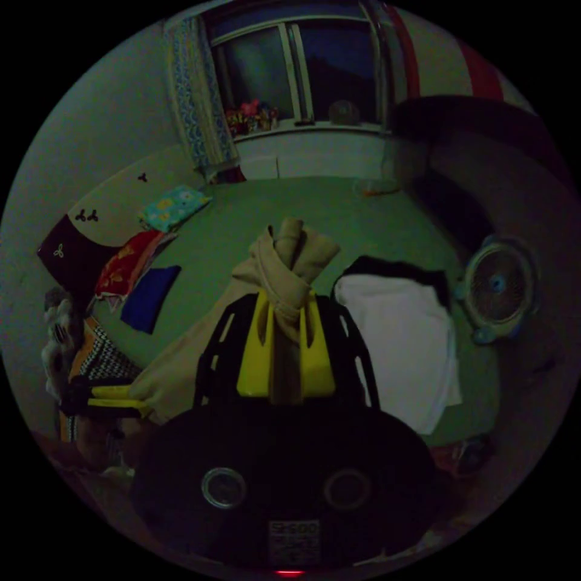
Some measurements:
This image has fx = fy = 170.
What depth would a depth sensor at the camera report for the surface at (151, 221)? (in millimeters) A rough figure will do. Leave out the unit. Answer: 1024
Of the two, the surface at (146, 337) and the surface at (371, 335), which one is farther back? Answer: surface at (146, 337)
in the picture how much farther away the surface at (244, 196) is than the surface at (203, 221)
(in millimeters) A rough figure will do. Leave out the unit. Answer: 180
What distance separates the surface at (210, 218) from the camera? (in millimeters) A rough figure will do. Leave out the unit. Answer: 1170
Say the depth of the surface at (175, 171). (in millimeters) A rough figure will do. Leave out the unit. Answer: 1337
